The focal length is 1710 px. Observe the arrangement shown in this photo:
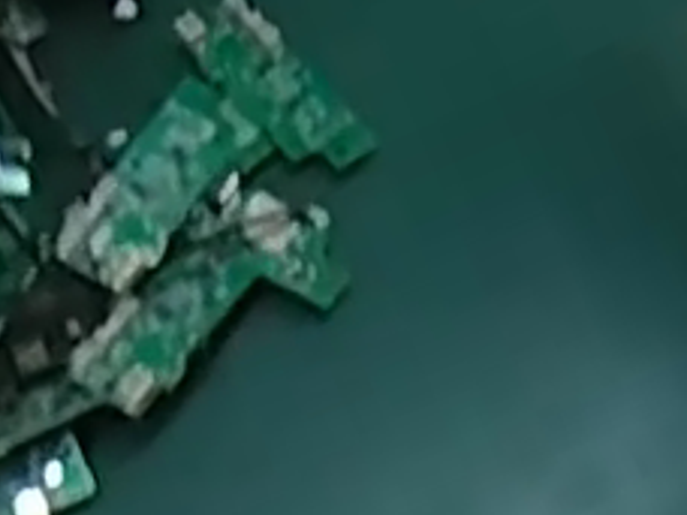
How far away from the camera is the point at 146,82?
0.508 metres

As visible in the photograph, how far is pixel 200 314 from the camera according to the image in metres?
0.456

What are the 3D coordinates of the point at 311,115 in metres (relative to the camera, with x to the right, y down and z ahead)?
(-0.009, -0.041, 0.495)

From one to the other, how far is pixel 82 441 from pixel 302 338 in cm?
6.5

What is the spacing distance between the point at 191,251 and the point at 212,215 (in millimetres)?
12

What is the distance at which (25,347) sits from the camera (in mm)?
459

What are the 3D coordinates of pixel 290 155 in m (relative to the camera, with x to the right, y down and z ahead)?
(-0.015, -0.030, 0.491)

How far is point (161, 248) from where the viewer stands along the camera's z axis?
458 mm

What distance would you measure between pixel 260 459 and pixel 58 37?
150 mm

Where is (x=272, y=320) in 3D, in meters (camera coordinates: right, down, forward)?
(-0.019, 0.017, 0.470)

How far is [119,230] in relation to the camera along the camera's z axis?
453mm

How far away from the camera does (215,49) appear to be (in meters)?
0.510

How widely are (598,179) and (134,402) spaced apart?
0.606 feet

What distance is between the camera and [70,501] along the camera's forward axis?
44.3cm

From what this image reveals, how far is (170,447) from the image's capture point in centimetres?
45.4

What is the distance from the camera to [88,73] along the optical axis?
509 millimetres

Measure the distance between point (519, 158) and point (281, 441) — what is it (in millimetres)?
138

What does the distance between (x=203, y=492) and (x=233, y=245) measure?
0.068 meters
